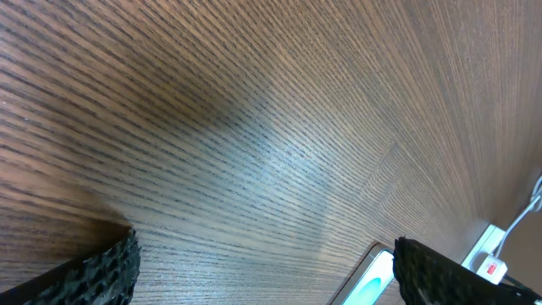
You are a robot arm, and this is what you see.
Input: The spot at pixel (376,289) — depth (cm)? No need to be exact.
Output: Roughly 26 cm.
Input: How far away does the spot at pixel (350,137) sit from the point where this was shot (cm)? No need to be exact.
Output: Roughly 15 cm.
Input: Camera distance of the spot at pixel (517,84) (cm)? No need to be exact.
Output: Roughly 28 cm.
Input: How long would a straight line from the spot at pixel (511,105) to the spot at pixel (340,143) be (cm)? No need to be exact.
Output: Roughly 27 cm.
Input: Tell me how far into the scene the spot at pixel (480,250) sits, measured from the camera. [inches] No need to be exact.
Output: Roughly 21 in.
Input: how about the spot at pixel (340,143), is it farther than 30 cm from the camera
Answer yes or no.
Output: No.
